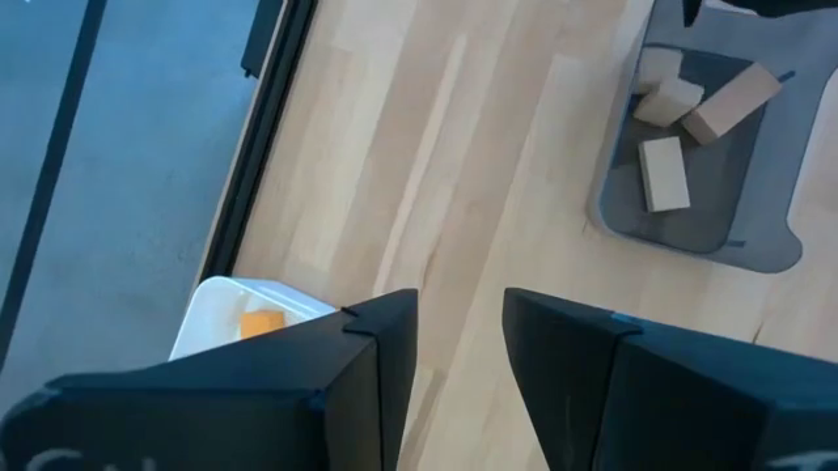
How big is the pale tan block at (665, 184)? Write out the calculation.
Real span ≈ 6.2 cm
Edge pixels: (658, 139), (669, 210)
Apparent span = √((669 - 658)² + (210 - 139)²) = 72 px
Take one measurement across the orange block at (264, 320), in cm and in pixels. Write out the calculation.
Real span ≈ 4.0 cm
Edge pixels: (241, 326), (283, 316)
Apparent span = √((283 - 241)² + (326 - 316)²) = 43 px
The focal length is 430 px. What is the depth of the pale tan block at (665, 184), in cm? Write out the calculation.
Distance from the camera = focal length × real span / apparent span = 430 × 6.2 / 72 = 37.0 cm
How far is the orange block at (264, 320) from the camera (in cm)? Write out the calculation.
Distance from the camera = focal length × real span / apparent span = 430 × 4.0 / 43 = 40.0 cm
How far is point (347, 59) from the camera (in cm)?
42.5
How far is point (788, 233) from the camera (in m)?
0.305
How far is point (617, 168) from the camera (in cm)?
38.3
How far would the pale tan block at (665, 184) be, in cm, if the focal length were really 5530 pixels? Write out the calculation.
Distance from the camera = focal length × real span / apparent span = 5530 × 6.2 / 72 = 476.2 cm
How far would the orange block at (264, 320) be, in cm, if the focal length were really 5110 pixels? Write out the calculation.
Distance from the camera = focal length × real span / apparent span = 5110 × 4.0 / 43 = 475.3 cm
